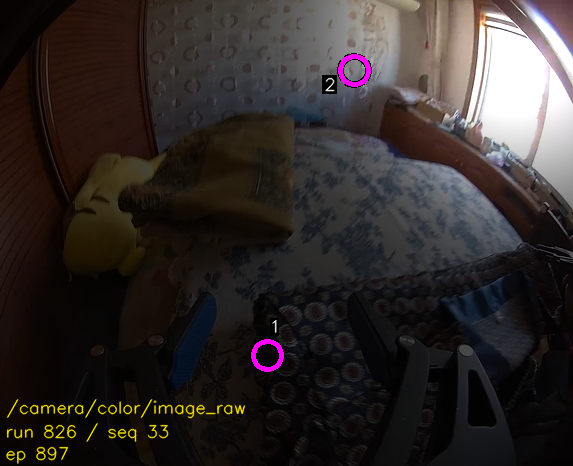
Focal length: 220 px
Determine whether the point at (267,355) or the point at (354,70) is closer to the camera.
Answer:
point at (267,355)
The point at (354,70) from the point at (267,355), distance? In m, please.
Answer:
2.244
